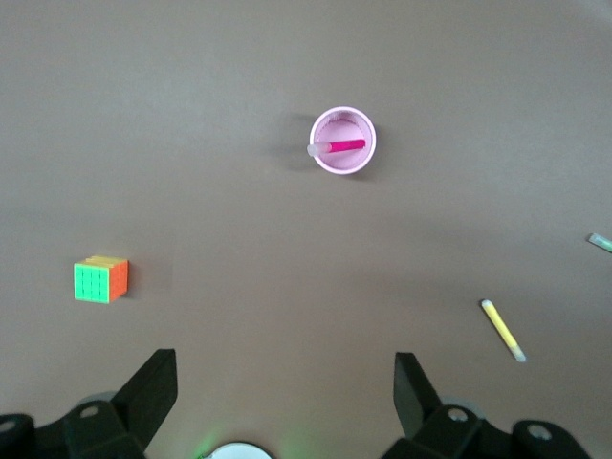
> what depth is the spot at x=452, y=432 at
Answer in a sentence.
The camera sees the spot at x=452, y=432 at a depth of 9.7 centimeters.
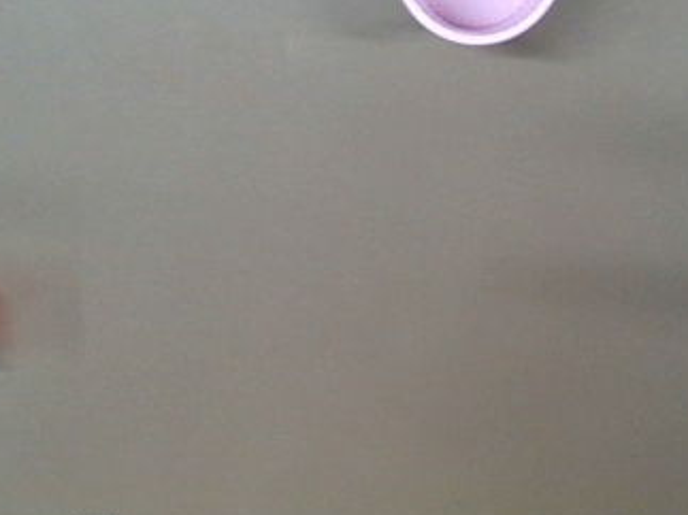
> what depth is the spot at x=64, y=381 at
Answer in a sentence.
The camera sees the spot at x=64, y=381 at a depth of 64.7 centimeters.
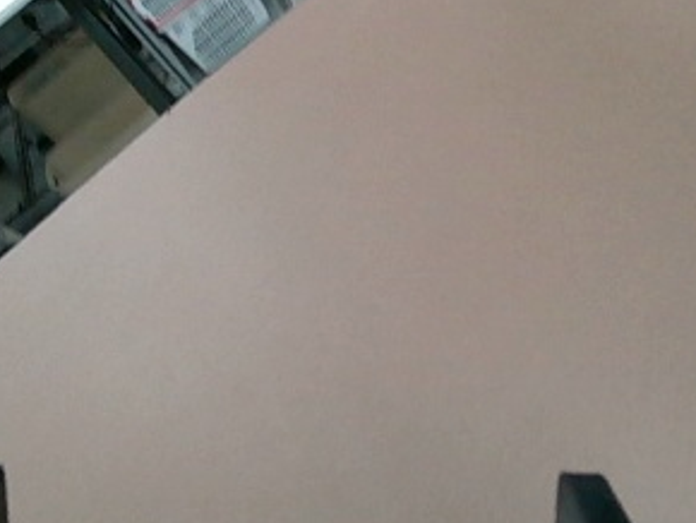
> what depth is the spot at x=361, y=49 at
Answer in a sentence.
The camera sees the spot at x=361, y=49 at a depth of 74.2 centimeters.
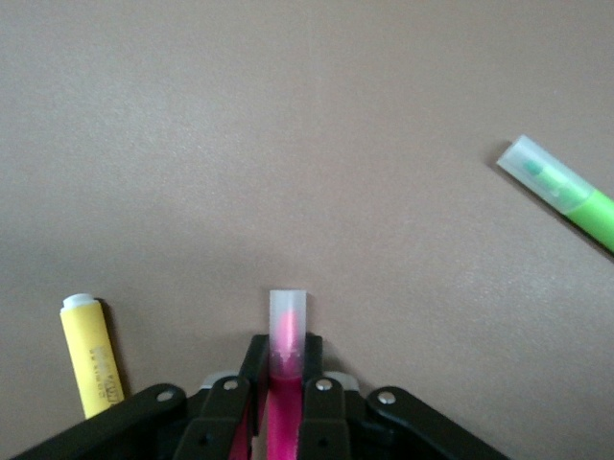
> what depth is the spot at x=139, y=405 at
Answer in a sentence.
The camera sees the spot at x=139, y=405 at a depth of 10.6 centimeters.
